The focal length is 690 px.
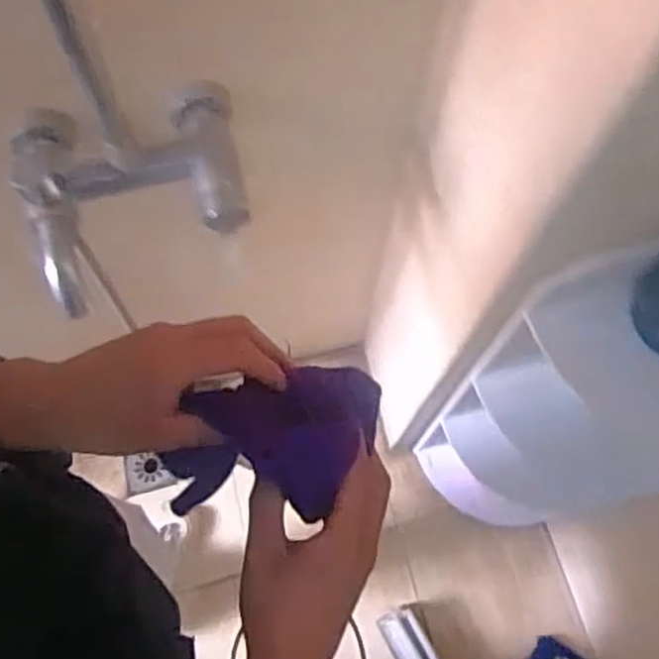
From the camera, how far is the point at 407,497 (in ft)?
4.567

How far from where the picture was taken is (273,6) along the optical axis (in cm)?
64.7

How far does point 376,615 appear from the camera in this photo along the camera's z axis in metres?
1.308

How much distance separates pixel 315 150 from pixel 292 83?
0.091 m

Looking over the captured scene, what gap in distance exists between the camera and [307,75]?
2.355ft

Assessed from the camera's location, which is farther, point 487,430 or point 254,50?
point 487,430

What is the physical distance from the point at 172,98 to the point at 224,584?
1.000 m

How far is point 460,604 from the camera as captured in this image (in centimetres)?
133.0

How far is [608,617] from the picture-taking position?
1268 mm

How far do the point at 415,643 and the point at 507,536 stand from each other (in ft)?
0.858

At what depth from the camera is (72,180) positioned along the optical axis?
614 mm

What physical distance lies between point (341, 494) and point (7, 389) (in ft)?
0.647

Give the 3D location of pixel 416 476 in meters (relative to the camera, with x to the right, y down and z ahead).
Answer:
(0.174, 0.288, 1.401)

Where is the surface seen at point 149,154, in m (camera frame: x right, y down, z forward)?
(-0.162, -0.158, 0.610)

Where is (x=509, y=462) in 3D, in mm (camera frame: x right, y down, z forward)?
(277, 201, 1073)

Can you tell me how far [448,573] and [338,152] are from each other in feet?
2.937

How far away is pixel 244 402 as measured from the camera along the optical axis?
40.5 cm

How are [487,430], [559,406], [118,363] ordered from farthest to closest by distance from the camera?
1. [487,430]
2. [559,406]
3. [118,363]

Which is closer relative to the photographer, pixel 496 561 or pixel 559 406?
pixel 559 406

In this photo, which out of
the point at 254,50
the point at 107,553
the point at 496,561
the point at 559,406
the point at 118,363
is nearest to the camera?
the point at 118,363

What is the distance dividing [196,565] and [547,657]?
661mm

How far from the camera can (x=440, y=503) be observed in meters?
1.400

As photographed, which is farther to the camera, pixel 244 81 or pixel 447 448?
pixel 447 448
